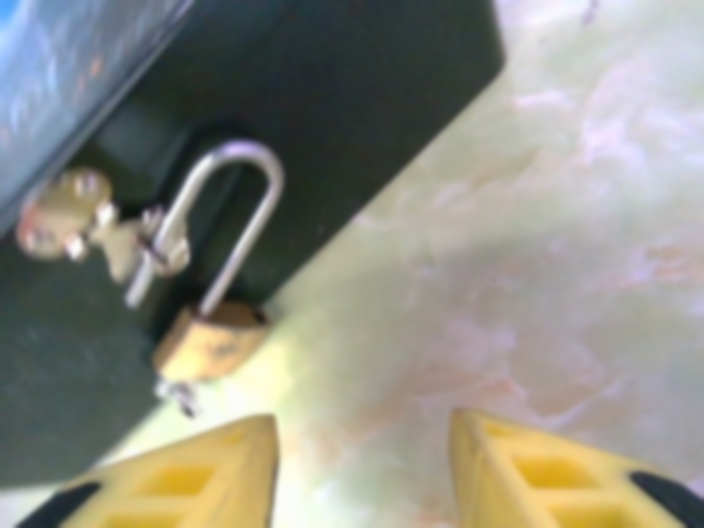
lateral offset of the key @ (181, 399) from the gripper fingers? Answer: Left: 6.4 cm
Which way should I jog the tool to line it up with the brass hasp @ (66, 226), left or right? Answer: Left
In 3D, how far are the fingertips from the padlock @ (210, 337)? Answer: 6.2 cm
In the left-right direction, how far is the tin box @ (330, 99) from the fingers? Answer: Left: 0.8 cm
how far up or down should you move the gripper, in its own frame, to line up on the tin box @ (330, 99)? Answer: Up: 6.4 cm
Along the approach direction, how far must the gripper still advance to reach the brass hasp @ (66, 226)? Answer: 1.8 cm
